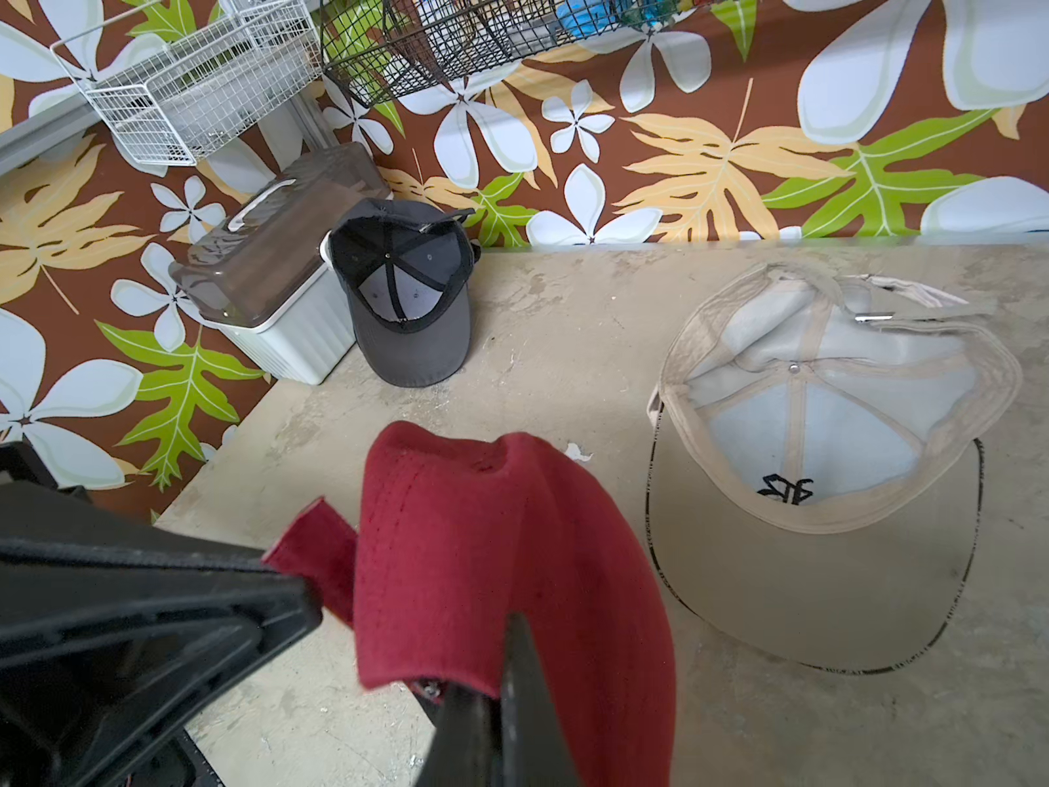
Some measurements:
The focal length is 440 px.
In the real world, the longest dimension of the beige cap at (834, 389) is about 26.1cm.
